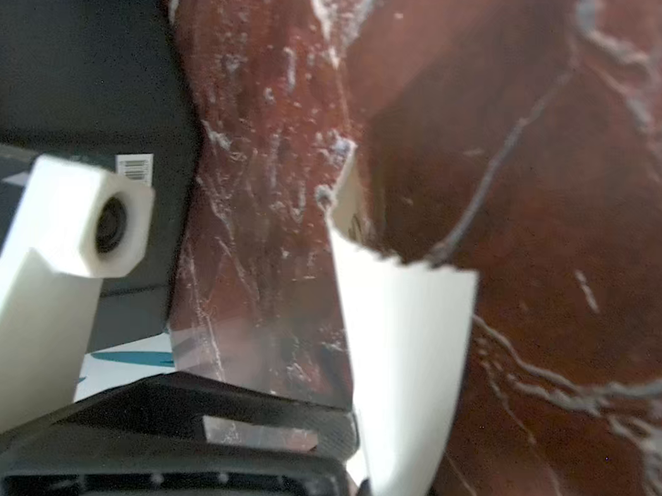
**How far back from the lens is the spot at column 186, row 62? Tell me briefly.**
The spot at column 186, row 62 sits about 31.2 centimeters away.

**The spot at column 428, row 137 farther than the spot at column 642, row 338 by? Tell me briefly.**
About 4.3 centimeters further away.

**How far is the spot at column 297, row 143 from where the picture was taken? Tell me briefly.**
Roughly 17.9 centimeters.

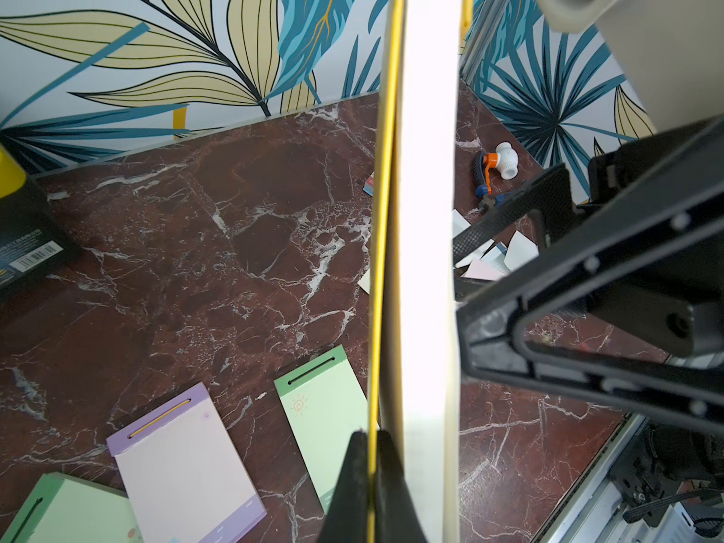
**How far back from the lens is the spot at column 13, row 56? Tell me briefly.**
The spot at column 13, row 56 sits about 35.0 centimeters away.

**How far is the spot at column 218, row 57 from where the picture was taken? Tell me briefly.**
Roughly 46.6 centimeters.

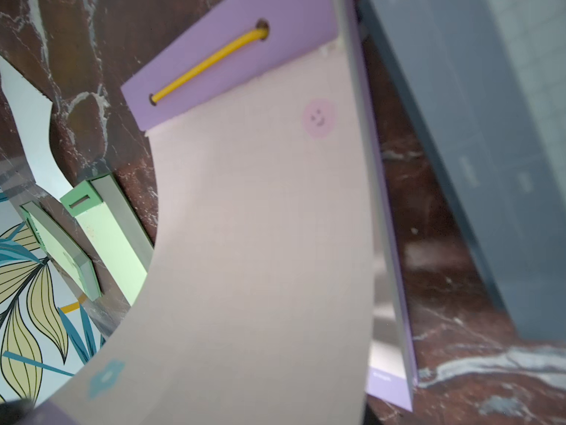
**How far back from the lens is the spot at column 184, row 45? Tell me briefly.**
The spot at column 184, row 45 sits about 7.5 centimeters away.

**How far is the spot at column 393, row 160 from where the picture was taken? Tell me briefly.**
Roughly 7.9 centimeters.

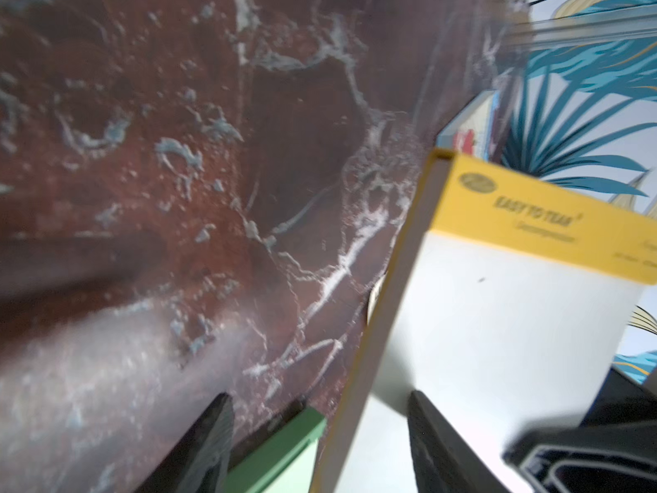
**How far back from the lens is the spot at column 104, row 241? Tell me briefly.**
The spot at column 104, row 241 sits about 8.8 centimeters away.

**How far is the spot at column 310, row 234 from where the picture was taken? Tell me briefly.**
Roughly 17.1 centimeters.

